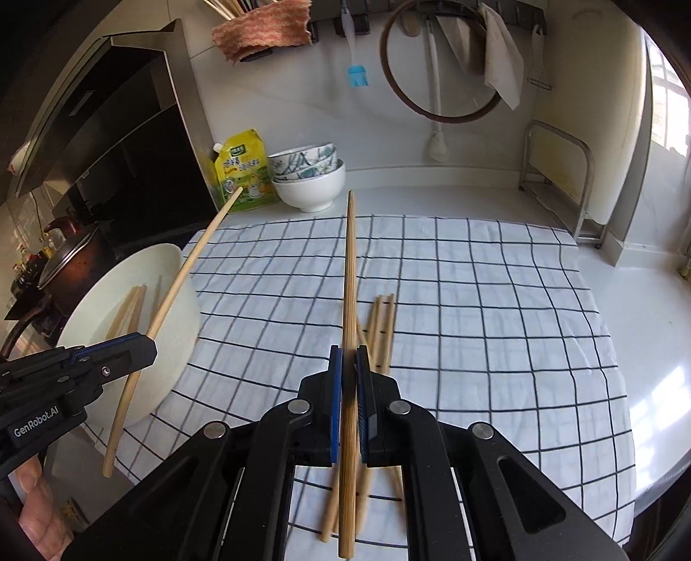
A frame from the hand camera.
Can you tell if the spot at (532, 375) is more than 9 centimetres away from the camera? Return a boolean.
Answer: true
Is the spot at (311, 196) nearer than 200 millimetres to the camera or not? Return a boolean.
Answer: false
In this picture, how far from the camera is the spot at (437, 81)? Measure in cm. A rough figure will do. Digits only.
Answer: 34
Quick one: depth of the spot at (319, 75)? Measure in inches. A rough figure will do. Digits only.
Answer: 14
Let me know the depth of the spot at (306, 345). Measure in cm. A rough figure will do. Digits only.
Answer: 26
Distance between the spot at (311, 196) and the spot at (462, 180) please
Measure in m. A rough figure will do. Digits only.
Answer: 0.31
